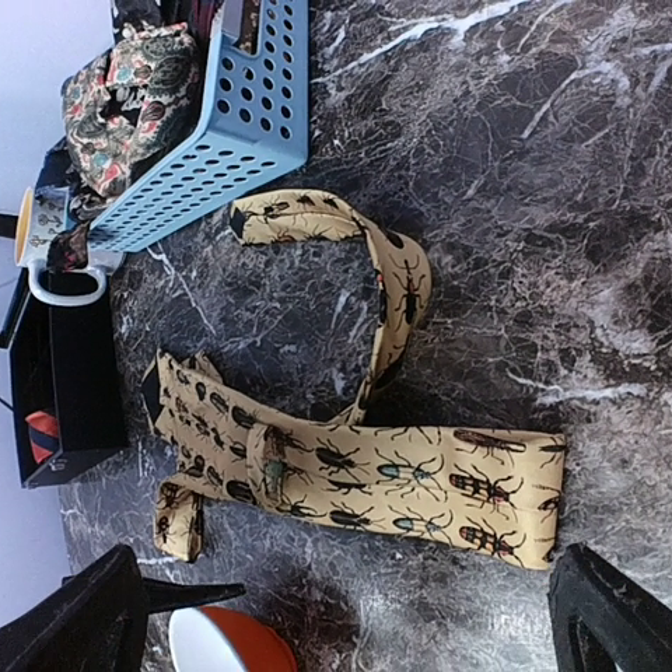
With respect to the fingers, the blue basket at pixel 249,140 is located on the left.
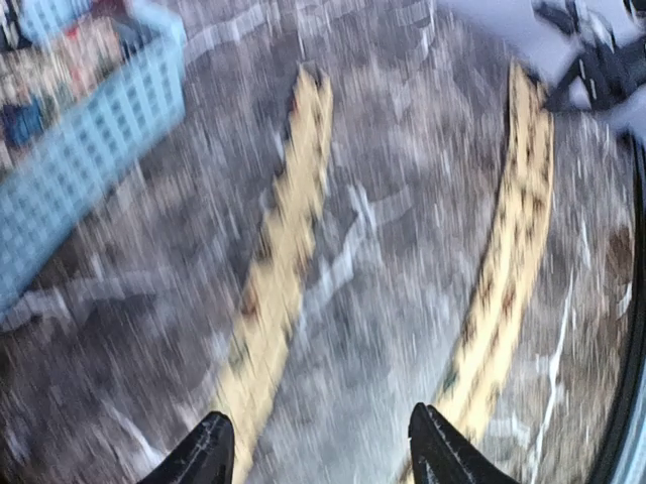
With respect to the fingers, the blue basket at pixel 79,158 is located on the left.
